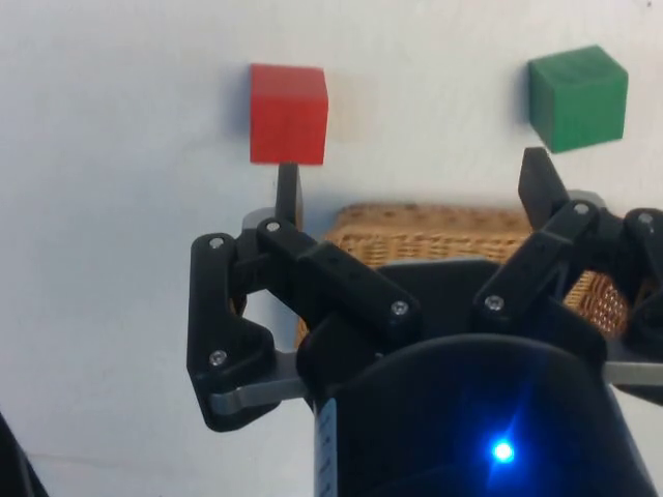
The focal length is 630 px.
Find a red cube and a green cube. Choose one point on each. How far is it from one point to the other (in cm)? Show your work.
Red cube: at (290, 114), depth ≈ 40.2 cm
Green cube: at (578, 96), depth ≈ 41.1 cm
Difference in the image plane ≈ 18.6 cm
Depth difference = 41.1 - 40.2 = 0.9 cm
Total distance = √(difference in the image plane² + depth difference²) = √(18.6² + 0.9²) = 18.6 cm
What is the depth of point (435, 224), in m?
0.484
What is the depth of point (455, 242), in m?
0.459
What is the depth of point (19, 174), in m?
0.468
